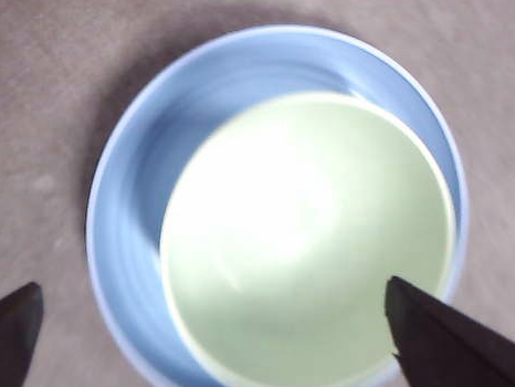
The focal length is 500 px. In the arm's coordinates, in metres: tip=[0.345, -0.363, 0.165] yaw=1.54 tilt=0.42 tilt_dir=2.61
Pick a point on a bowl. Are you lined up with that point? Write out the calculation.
Bowl: pixel (307, 239)
Going straight down, the gripper lands at: (173, 244)
Error right in the picture ≈ 0.081 m
Error up in the picture ≈ -0.006 m
Picture right, in the arm's axes = (cos(yaw), sin(yaw)) = (cos(1.54), sin(1.54)) = (0.031, 1.000)
Picture up, in the arm's axes = (-sin(yaw), cos(yaw)) = (-1.000, 0.031)
Move = error right × picture right + error up × picture up = 0.081 × (0.031, 1.000) + (-0.006) × (-1.000, 0.031) = (0.009, 0.081) m
New position = tip + move = (0.345, -0.363) + (0.009, 0.081) = (0.354, -0.282) m
Length of the move = √(0.009² + 0.081²) = 0.081 m
Lined up (within 0.02 m)? 0.081 ≥ 0.02, so no
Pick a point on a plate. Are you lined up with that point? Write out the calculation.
Plate: pixel (130, 228)
Going straight down, the gripper lands at: (173, 244)
Error right in the picture ≈ -0.016 m
Error up in the picture ≈ 0.005 m
Picture right, in the arm's axes = (cos(yaw), sin(yaw)) = (cos(1.54), sin(1.54)) = (0.031, 1.000)
Picture up, in the arm's axes = (-sin(yaw), cos(yaw)) = (-1.000, 0.031)
Move = error right × picture right + error up × picture up = -0.016 × (0.031, 1.000) + 0.005 × (-1.000, 0.031) = (-0.005, -0.016) m
New position = tip + move = (0.345, -0.363) + (-0.005, -0.016) = (0.340, -0.379) m
Length of the move = √((-0.005)² + (-0.016)²) = 0.017 m
Lined up (within 0.02 m)? 0.017 < 0.02, so yes
